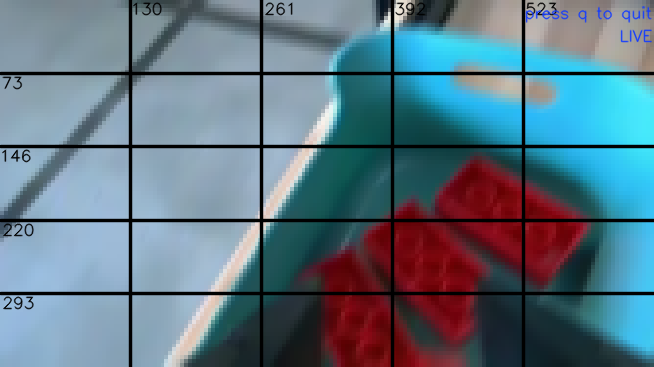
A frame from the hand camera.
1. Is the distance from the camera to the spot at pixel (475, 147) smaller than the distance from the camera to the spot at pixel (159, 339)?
Yes.
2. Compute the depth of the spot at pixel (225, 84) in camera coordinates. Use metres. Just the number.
1.59
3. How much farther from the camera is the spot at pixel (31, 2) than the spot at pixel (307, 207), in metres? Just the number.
1.89
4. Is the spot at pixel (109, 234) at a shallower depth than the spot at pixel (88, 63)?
Yes.
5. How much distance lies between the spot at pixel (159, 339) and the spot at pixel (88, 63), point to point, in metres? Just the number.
1.13
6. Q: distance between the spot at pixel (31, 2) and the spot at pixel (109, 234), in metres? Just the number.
1.34
